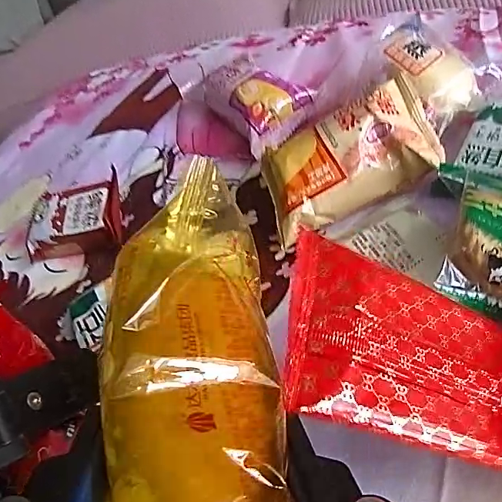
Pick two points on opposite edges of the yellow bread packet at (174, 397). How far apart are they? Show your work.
Actual size ~ 3.9 cm
Edges: (101, 398), (280, 396)
Size in pixels = sqrt((280 - 101)**2 + (398 - 396)**2) = 179 px
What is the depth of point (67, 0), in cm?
102.2
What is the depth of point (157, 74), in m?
0.42
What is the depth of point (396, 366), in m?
0.12
